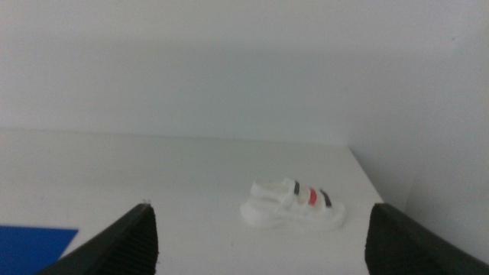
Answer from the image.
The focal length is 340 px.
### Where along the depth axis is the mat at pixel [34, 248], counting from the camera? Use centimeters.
approx. 36.2 centimeters

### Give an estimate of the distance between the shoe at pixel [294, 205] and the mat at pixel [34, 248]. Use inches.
approx. 11.2 inches

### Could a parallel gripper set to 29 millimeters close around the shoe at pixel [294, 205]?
no

